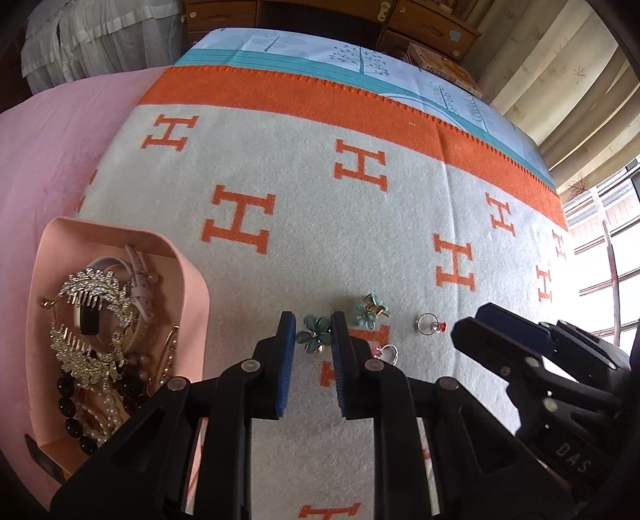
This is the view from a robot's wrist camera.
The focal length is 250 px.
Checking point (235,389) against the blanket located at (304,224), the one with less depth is point (235,389).
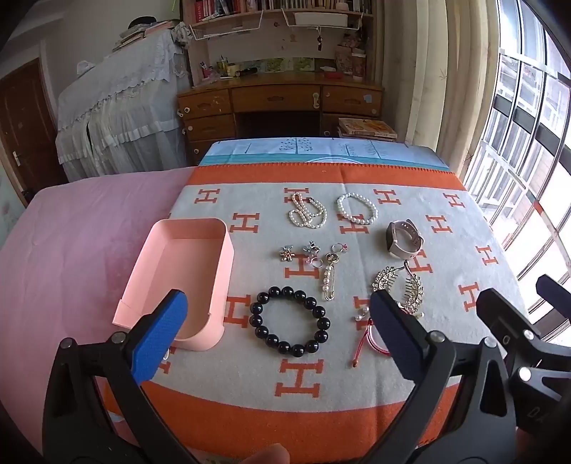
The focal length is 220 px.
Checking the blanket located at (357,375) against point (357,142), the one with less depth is the blanket located at (357,375).
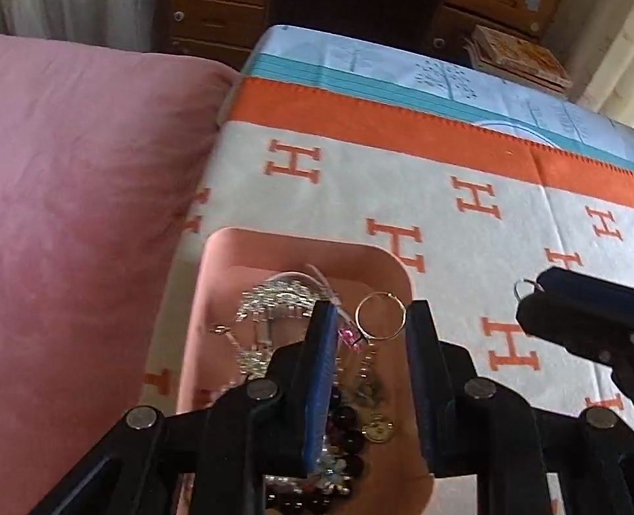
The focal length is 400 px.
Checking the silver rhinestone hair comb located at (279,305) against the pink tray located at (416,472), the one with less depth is the pink tray.
